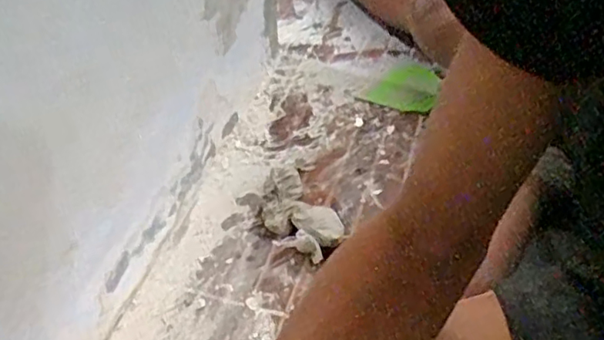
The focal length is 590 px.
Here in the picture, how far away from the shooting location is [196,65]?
0.674 meters

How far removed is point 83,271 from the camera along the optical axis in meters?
0.509

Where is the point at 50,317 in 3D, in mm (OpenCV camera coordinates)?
(-206, 121, 476)

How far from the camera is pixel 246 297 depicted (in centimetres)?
61.0

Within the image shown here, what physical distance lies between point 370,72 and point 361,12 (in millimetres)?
182

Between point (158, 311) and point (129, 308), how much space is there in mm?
30

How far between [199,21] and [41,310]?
0.344 metres

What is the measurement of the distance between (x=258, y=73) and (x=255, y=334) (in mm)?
427

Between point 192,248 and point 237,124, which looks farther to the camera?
point 237,124

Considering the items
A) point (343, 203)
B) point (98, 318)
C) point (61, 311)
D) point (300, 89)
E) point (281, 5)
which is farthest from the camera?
point (281, 5)

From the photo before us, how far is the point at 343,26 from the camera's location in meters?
1.018

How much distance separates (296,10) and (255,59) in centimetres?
27.9

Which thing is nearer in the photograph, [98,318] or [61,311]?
[61,311]

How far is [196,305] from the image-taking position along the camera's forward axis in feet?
1.980

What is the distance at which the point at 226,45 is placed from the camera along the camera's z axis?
0.724m

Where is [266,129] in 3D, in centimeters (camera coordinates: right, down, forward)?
(-5.0, -5.6, 81.7)

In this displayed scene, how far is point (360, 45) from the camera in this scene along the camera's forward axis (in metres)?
0.978

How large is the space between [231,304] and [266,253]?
0.075 meters

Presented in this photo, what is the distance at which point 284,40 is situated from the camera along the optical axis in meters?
0.993

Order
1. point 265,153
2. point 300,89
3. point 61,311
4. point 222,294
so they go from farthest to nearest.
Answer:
point 300,89, point 265,153, point 222,294, point 61,311

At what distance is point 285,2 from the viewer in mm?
1104

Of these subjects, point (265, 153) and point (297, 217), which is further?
point (265, 153)

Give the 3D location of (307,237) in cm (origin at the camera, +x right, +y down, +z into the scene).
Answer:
(0.5, 7.3, 63.0)
